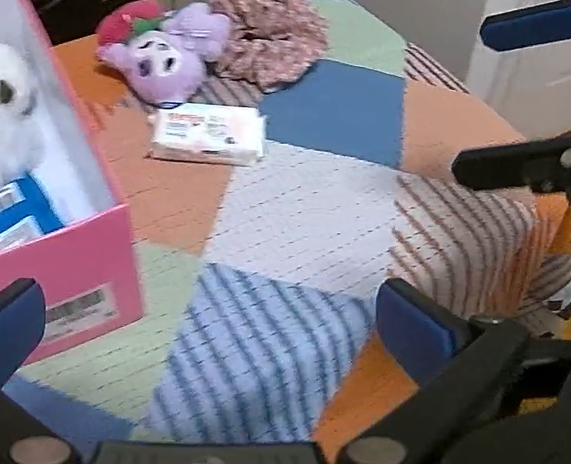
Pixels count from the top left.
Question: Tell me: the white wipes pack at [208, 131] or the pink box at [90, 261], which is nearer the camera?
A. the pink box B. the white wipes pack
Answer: A. the pink box

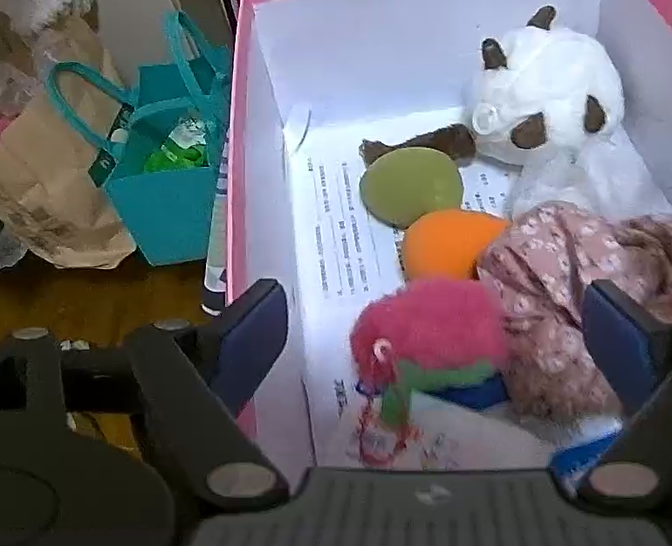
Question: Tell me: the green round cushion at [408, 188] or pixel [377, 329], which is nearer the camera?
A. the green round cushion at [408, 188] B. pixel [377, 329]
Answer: B. pixel [377, 329]

